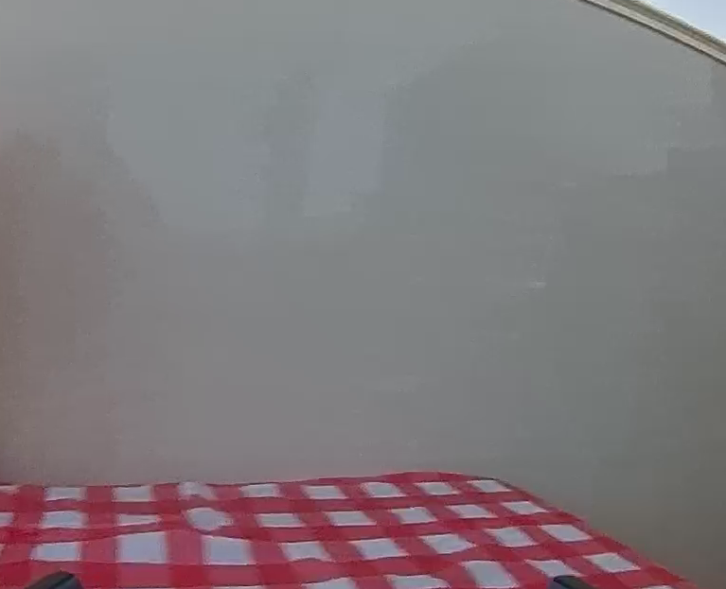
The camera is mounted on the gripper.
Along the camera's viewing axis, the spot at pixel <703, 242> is 79.6 centimeters out.
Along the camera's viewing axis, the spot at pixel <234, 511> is 51.4 centimeters out.
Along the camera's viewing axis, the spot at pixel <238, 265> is 59.8 centimeters out.
